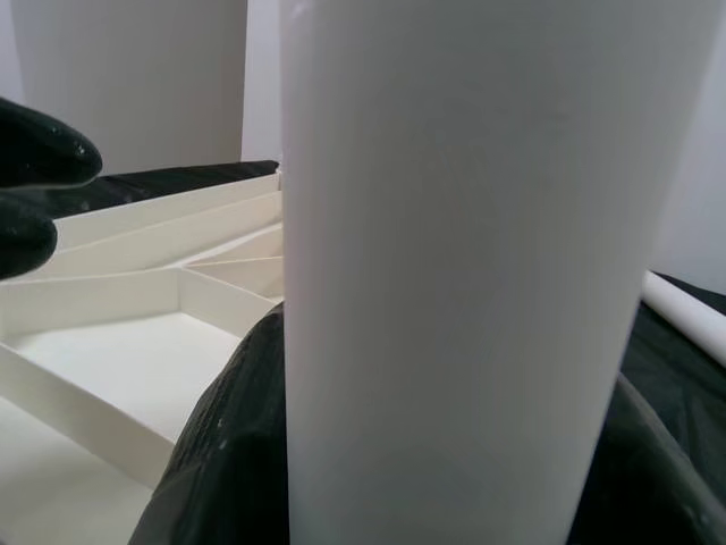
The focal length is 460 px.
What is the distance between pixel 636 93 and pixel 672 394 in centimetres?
32.6

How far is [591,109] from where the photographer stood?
4.5 centimetres

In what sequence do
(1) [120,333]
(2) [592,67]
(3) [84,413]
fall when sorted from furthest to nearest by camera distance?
1. (1) [120,333]
2. (3) [84,413]
3. (2) [592,67]

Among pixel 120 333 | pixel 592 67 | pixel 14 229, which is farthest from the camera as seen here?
pixel 120 333

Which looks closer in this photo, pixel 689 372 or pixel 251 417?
pixel 251 417

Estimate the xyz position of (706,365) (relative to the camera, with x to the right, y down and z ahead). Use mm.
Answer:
(262, 76, 351)

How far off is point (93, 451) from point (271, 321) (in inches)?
6.71

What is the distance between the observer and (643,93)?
4.5 cm

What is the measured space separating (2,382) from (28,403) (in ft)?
0.06

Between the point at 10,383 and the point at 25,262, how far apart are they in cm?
13.4

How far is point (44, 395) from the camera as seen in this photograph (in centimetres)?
20.3

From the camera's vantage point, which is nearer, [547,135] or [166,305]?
[547,135]

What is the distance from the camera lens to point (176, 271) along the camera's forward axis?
0.31 metres

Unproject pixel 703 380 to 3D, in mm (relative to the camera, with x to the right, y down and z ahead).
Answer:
(242, 82, 327)

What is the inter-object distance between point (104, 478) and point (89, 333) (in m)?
0.12

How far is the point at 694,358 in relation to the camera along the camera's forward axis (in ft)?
1.18

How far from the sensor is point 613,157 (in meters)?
0.05

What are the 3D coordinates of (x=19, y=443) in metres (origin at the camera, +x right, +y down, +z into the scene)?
(-0.146, 0.075, 0.193)

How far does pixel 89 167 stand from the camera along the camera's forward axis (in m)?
0.16

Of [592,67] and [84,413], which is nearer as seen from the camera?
[592,67]

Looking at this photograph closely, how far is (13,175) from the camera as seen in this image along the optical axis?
0.15 meters

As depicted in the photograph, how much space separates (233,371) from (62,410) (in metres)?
0.18

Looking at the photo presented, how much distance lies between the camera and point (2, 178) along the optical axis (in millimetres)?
147
